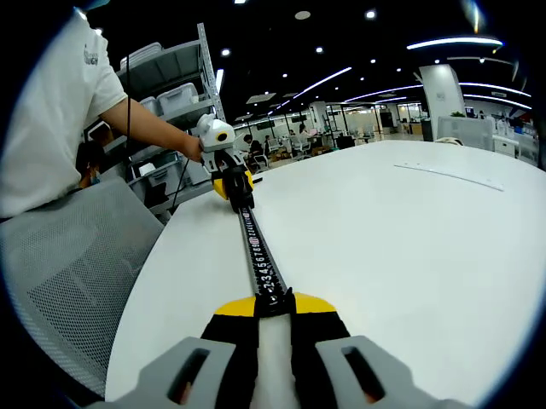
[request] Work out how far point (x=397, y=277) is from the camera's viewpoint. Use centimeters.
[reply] around 11.2 centimeters
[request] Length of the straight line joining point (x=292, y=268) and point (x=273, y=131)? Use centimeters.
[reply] around 609.8 centimeters
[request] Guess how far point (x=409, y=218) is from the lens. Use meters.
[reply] around 0.173 meters
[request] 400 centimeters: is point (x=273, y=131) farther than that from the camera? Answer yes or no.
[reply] yes
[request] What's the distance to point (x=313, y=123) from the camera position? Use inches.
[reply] around 212.5 inches
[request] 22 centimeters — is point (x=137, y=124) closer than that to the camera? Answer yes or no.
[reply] no
